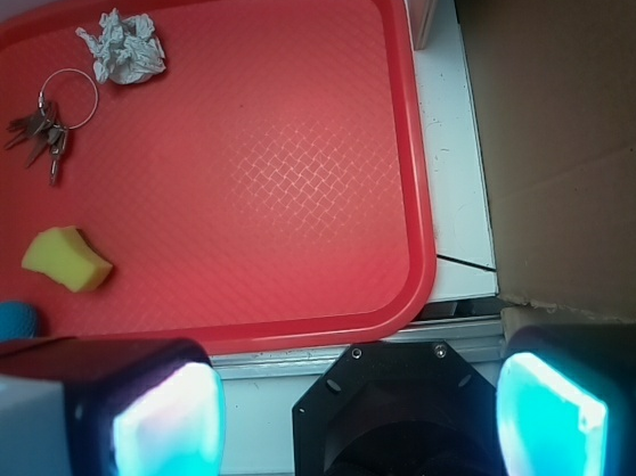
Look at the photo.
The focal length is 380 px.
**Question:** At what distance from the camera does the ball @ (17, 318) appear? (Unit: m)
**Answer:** 0.296 metres

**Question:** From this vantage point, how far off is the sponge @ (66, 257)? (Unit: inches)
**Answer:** 11.2 inches

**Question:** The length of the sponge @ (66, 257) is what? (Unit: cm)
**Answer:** 6.3 centimetres

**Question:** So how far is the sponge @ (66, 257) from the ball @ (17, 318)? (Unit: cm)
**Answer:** 8.1 centimetres

